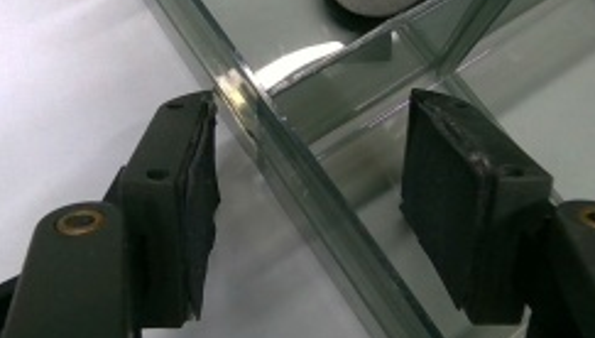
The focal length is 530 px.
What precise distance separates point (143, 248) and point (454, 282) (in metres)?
0.044

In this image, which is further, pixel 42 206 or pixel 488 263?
pixel 42 206

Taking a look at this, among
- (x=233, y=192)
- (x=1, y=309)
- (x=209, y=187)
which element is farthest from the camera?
(x=233, y=192)

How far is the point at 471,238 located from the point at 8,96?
97 mm

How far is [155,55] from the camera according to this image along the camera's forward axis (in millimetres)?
117

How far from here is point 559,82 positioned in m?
0.122

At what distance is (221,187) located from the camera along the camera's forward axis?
0.110 meters

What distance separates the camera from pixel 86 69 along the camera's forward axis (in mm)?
115

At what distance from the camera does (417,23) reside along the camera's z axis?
86 mm

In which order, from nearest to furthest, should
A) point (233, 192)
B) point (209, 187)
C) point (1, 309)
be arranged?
point (1, 309)
point (209, 187)
point (233, 192)

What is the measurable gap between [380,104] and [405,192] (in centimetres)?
2.3

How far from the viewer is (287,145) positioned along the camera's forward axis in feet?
0.242

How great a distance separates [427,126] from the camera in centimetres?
8.6

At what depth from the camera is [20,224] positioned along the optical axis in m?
0.104

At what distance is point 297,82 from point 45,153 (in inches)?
2.45

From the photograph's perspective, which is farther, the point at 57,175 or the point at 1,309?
the point at 57,175

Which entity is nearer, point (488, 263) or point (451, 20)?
point (488, 263)

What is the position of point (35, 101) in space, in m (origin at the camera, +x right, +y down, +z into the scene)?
(-0.056, -0.014, 0.112)

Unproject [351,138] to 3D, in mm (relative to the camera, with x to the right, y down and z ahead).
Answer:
(11, -7, 113)

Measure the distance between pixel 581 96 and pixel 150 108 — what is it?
9.7 centimetres

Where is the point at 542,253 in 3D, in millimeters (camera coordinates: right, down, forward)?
(30, 10, 68)

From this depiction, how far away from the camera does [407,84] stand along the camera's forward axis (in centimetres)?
11.8
